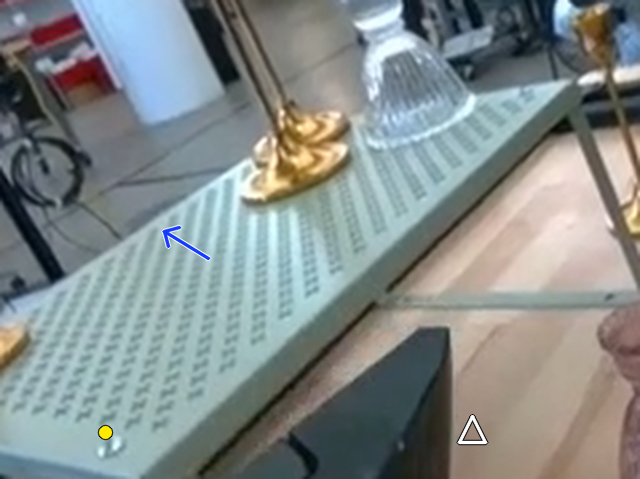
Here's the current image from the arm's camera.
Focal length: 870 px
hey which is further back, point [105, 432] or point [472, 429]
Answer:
point [472, 429]
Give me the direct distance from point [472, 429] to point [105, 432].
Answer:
231 mm or so.
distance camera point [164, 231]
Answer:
It's 522 mm away.
